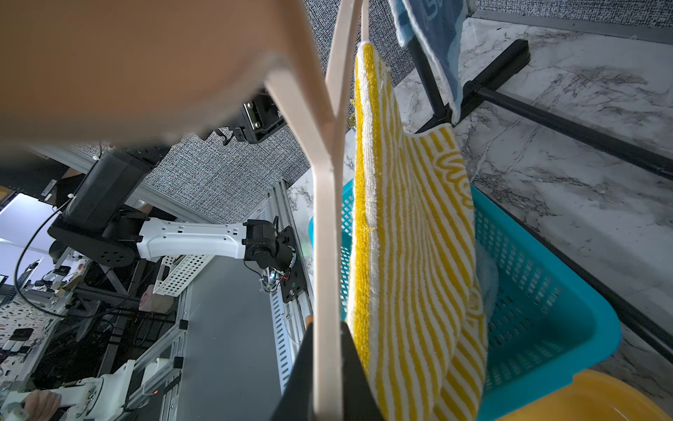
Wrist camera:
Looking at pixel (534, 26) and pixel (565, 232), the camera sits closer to pixel (565, 232).
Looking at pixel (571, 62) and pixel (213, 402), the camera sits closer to pixel (571, 62).
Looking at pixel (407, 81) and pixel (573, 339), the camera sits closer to pixel (573, 339).
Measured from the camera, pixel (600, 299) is 208mm away.
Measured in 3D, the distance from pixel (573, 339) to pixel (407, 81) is 644mm.
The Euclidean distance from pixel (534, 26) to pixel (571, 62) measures 143mm.
